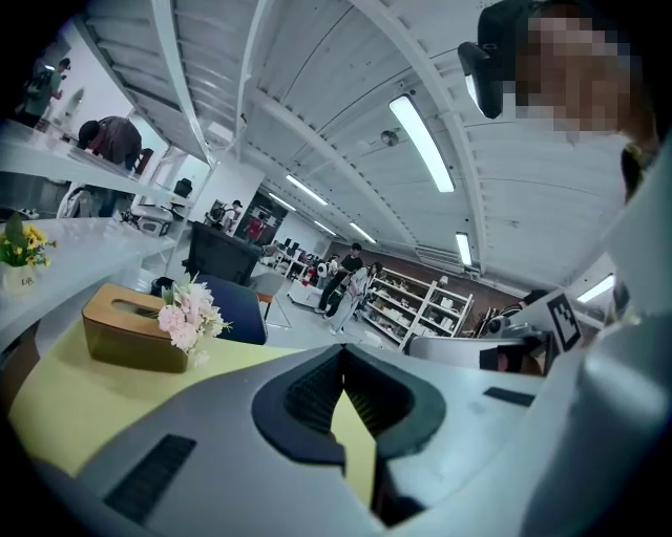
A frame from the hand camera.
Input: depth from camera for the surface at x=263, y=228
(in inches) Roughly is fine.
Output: 188
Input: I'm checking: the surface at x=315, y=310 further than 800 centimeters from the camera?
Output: no
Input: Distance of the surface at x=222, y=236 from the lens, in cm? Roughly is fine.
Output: 82
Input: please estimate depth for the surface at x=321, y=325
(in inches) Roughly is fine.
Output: 118
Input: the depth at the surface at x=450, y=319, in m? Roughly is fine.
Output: 3.44
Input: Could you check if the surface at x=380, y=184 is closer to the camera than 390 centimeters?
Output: yes
